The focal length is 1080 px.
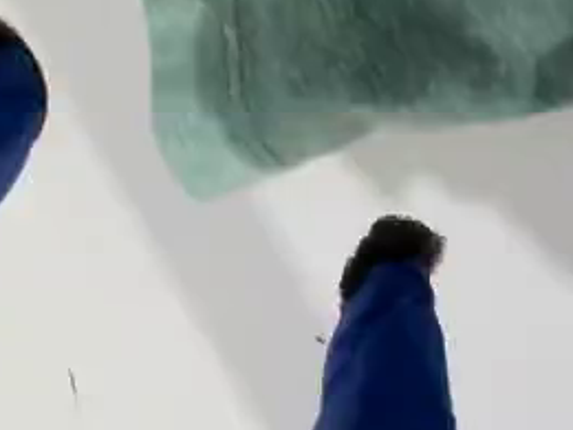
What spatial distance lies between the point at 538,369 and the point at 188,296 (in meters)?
0.070

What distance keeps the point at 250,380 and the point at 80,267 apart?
4.2cm

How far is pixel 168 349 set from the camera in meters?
0.221

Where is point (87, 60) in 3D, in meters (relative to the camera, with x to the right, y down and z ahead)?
(-0.035, -0.027, 0.195)

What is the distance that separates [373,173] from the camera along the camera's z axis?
174mm

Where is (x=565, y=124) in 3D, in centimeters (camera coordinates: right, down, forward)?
(3.9, -1.3, 15.3)

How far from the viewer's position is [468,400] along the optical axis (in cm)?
18.7

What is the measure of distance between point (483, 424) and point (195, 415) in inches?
2.69

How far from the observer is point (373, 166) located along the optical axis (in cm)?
17.3

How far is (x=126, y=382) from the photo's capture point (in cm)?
23.5

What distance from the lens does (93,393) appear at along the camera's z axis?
9.58 inches

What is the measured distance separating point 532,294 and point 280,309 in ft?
0.164

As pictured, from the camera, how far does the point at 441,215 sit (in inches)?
6.74

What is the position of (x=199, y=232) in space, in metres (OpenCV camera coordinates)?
(-0.016, 0.003, 0.200)

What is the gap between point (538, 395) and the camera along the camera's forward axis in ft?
0.586

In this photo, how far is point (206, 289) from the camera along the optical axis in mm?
207

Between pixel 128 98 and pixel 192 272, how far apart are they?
0.035 meters

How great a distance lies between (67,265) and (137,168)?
0.036m
